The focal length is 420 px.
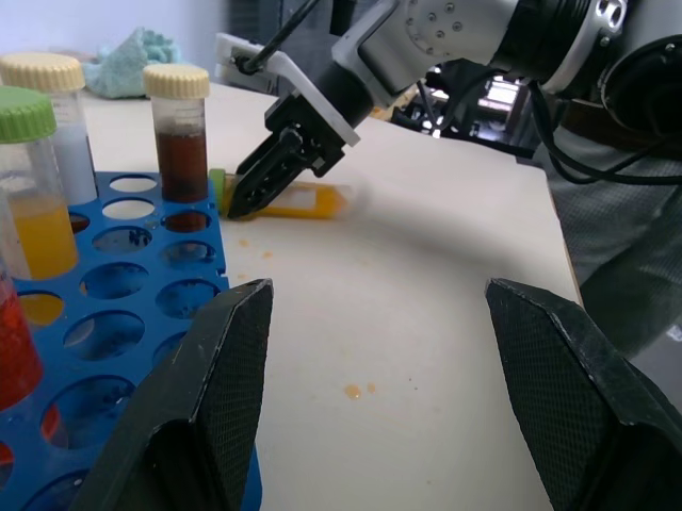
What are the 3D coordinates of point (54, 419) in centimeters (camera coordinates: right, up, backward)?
(-9.5, -5.4, -13.7)

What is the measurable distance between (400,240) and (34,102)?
25.3 centimetres

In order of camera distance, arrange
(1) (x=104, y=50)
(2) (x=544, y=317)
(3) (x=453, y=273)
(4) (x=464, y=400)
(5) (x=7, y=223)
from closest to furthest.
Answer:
(2) (x=544, y=317)
(5) (x=7, y=223)
(4) (x=464, y=400)
(3) (x=453, y=273)
(1) (x=104, y=50)

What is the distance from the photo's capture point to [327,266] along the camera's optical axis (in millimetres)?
294

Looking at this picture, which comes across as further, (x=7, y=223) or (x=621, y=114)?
(x=621, y=114)

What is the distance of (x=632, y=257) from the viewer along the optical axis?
0.689 meters

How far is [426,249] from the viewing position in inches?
13.23

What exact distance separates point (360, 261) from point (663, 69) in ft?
0.691

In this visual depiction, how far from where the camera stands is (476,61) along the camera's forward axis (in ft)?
0.894

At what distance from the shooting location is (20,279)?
173 mm

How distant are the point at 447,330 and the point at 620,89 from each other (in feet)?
0.577

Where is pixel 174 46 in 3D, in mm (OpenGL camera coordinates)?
(-235, 295, -582)

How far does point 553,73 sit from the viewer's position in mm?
262

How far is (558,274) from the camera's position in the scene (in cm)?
33.9

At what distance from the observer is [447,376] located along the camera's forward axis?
8.84 inches

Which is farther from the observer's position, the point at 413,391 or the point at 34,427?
the point at 413,391

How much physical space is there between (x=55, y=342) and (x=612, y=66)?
1.042 ft

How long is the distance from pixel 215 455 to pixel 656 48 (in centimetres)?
29.2

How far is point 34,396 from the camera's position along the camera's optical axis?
0.131 m

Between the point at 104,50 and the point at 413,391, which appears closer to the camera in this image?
the point at 413,391

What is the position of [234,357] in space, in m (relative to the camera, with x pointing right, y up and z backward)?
(-0.019, -0.018, -0.074)

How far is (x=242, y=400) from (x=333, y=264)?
221 millimetres

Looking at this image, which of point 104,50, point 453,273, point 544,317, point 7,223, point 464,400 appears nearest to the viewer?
point 544,317
